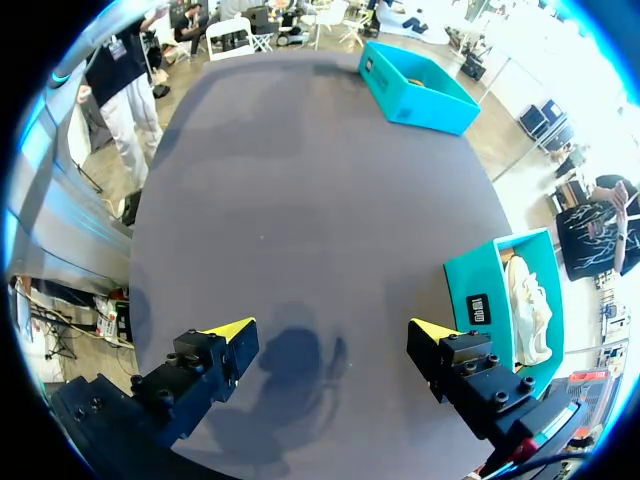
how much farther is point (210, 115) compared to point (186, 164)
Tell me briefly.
By about 5.8 centimetres.
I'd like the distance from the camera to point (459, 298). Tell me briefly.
Somewhere near 34.5 centimetres.
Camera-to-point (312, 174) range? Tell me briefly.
Depth: 40.3 centimetres.
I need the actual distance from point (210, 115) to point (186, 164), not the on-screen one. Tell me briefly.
They're about 18.3 centimetres apart.
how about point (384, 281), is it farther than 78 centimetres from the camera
no
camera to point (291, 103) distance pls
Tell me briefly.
The depth is 47.3 centimetres.
